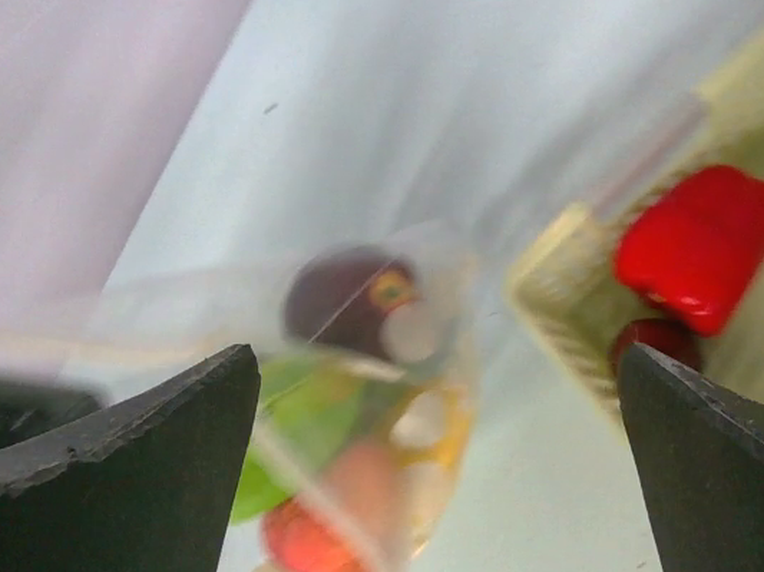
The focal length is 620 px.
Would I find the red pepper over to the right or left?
right
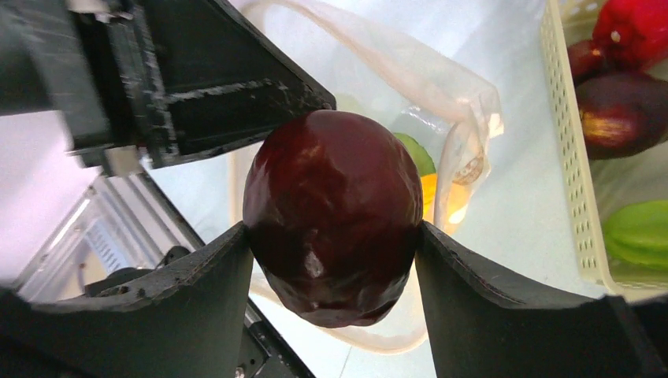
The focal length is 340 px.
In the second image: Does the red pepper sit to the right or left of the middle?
right
